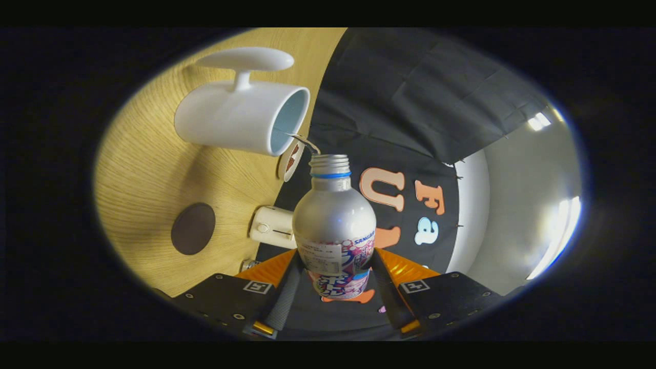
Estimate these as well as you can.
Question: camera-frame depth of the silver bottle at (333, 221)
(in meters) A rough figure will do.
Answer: approximately 0.10 m

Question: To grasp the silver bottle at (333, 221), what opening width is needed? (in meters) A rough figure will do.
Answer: approximately 0.06 m

